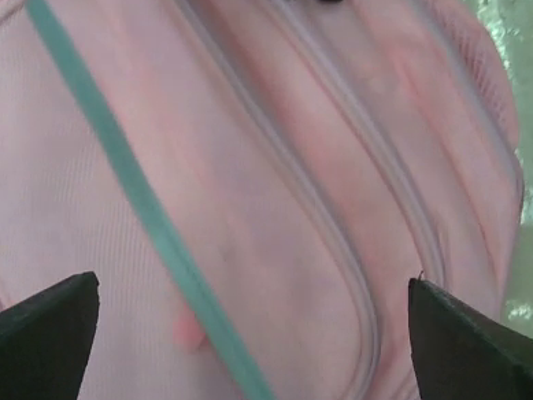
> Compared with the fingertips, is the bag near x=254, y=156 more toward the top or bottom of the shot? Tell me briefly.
The bag near x=254, y=156 is closer to the top edge than the fingertips.
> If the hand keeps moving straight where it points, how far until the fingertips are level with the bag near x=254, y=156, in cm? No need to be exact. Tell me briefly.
Looks like 7 centimetres.
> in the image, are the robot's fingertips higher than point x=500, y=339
Yes.
